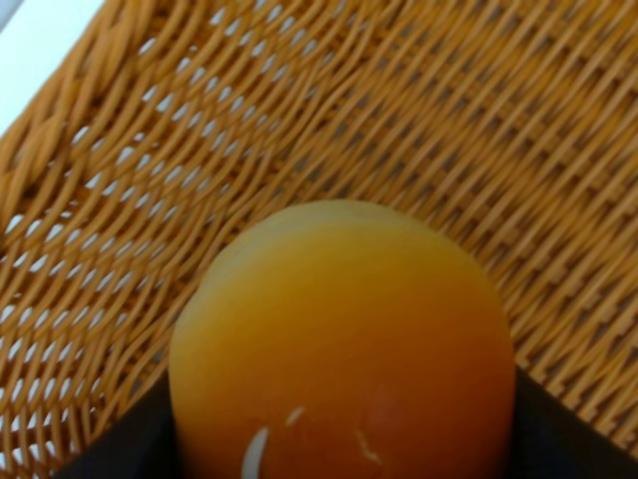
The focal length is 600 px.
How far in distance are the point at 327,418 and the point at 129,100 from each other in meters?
0.09

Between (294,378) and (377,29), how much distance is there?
0.365ft

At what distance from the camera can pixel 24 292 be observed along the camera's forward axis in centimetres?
15.1

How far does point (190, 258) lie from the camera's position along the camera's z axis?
17.3 centimetres

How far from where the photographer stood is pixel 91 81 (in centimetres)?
12.9

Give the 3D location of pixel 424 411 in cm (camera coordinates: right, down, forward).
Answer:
(1.4, 2.3, 7.9)

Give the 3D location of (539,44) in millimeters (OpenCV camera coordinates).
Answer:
(56, -49, 154)

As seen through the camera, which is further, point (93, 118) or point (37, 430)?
point (37, 430)

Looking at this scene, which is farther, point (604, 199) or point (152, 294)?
point (152, 294)

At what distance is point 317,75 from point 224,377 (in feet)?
0.33

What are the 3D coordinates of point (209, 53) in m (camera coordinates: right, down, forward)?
(-0.025, -0.042, 0.140)

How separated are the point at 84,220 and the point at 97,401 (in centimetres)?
6.3

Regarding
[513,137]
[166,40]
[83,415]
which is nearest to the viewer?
[166,40]

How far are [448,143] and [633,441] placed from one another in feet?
0.28

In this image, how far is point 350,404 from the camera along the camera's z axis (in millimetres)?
78

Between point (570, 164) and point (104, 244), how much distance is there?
0.387 feet

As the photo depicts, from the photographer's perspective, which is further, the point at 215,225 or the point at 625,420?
the point at 215,225

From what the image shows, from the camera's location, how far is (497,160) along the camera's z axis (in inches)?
6.16

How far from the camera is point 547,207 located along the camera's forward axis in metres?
0.15

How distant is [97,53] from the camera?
0.420 feet

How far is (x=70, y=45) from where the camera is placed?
206mm

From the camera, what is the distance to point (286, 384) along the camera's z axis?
79 mm

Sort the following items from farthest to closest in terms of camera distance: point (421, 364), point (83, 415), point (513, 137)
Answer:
1. point (83, 415)
2. point (513, 137)
3. point (421, 364)
